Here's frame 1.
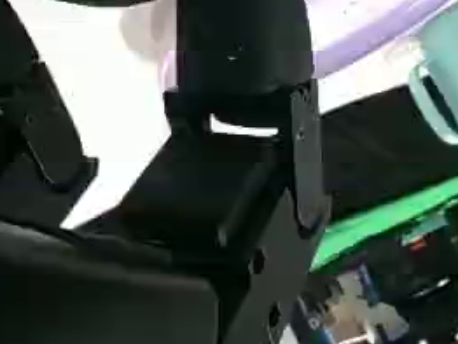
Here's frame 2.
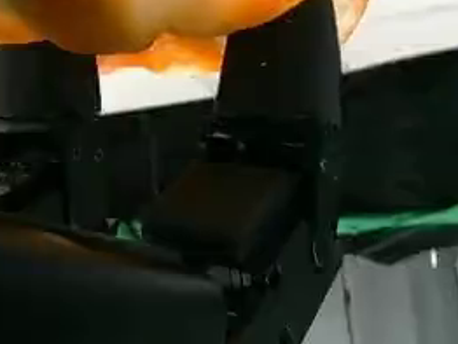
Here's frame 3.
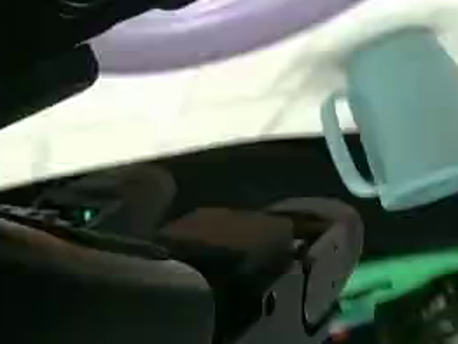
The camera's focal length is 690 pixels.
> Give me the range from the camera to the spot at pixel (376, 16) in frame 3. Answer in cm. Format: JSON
{"result_cm": 38.9}
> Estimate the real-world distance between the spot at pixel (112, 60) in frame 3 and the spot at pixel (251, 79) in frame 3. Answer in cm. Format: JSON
{"result_cm": 14.3}
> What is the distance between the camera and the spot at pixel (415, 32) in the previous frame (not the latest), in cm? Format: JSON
{"result_cm": 37.4}
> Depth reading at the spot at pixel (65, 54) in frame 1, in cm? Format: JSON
{"result_cm": 28.4}
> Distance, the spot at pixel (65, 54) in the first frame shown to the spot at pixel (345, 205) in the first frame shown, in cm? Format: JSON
{"result_cm": 67.6}
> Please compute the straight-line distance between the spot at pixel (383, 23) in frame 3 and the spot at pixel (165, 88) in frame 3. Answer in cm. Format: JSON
{"result_cm": 13.5}
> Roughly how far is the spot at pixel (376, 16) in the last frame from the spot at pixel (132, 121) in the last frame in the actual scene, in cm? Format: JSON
{"result_cm": 16.0}
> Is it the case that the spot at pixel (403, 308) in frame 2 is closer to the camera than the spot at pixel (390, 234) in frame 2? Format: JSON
{"result": false}
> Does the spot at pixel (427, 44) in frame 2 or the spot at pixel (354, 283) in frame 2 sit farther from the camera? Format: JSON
{"result": "spot at pixel (354, 283) in frame 2"}
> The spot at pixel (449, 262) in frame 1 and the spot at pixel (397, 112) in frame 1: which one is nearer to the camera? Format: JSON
{"result": "spot at pixel (397, 112) in frame 1"}
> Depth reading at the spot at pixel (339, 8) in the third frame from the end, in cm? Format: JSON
{"result_cm": 36.9}
